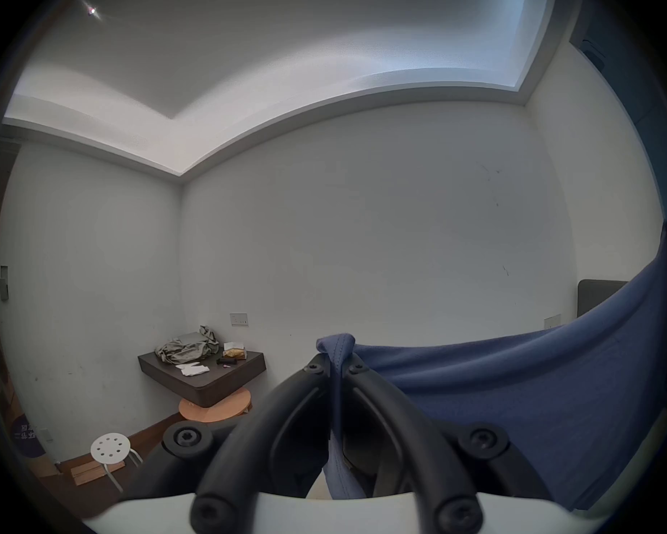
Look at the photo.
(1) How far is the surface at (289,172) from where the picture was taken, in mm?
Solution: 1309
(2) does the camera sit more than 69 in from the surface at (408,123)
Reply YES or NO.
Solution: NO
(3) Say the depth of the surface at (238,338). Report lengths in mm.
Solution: 1424
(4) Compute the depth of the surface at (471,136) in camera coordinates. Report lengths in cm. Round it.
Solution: 96
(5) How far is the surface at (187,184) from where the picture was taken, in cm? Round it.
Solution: 165
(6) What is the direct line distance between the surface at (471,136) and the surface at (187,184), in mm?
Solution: 2480
